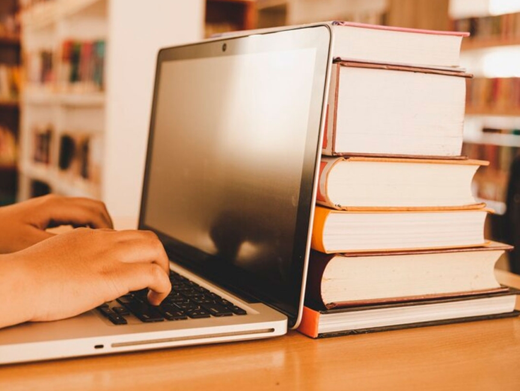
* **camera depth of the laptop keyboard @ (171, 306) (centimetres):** 78.6
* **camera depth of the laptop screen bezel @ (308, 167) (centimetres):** 77.9
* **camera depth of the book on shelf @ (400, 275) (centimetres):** 81.5
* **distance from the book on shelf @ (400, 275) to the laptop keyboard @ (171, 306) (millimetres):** 185
